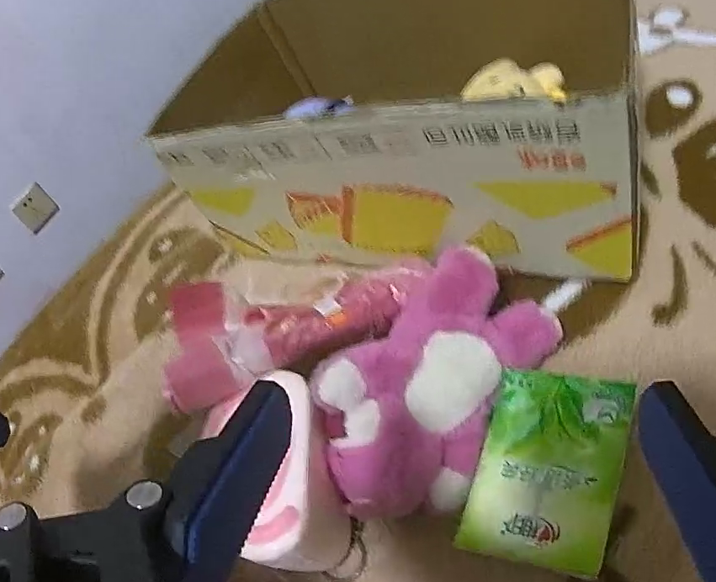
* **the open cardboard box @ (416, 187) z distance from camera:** 21.3 cm.
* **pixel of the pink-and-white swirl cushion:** (290, 499)
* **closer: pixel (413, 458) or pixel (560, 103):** Pixel (560, 103).
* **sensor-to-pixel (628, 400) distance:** 16.9 cm.
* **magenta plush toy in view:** Y.
